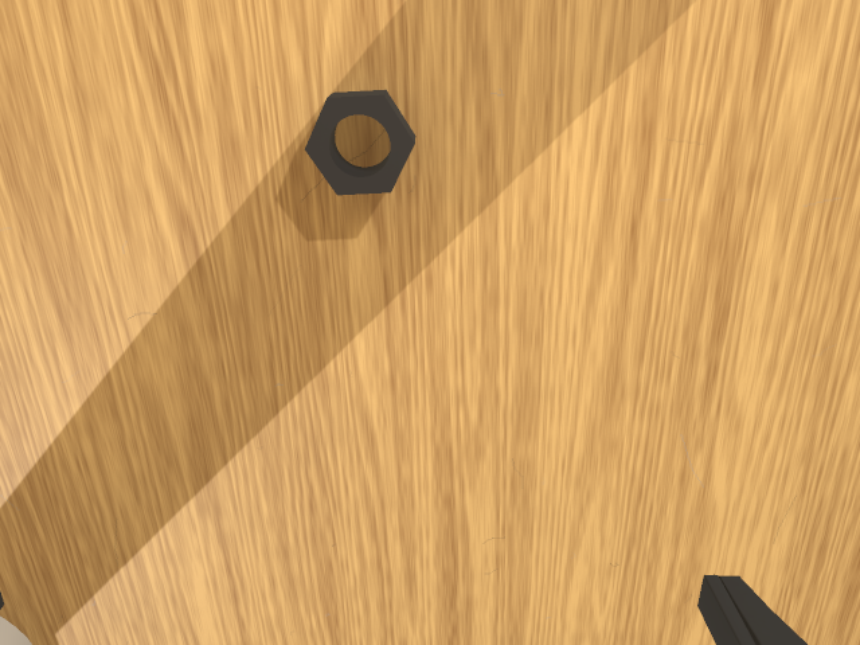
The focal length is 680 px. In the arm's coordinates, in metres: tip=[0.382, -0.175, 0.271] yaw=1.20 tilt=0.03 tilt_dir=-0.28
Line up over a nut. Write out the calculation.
Nut: pixel (346, 171)
Going straight down, the gripper lands at: (395, 235)
Error right in the picture ≈ -0.016 m
Error up in the picture ≈ 0.027 m
Picture right, in the arm's axes = (cos(yaw), sin(yaw)) = (cos(1.20), sin(1.20)) = (0.362, 0.932)
Picture up, in the arm's axes = (-sin(yaw), cos(yaw)) = (-0.932, 0.362)
Move = error right · picture right + error up · picture up = -0.016 · (0.362, 0.932) + 0.027 · (-0.932, 0.362) = (-0.031, -0.005) m
Target = tip + move = (0.382, -0.175) + (-0.031, -0.005) = (0.351, -0.180) m
Length of the move = √((-0.031)² + (-0.005)²) = 0.031 m
Lined up before moving (within 0.02 m)? 0.031 ≥ 0.02, so no
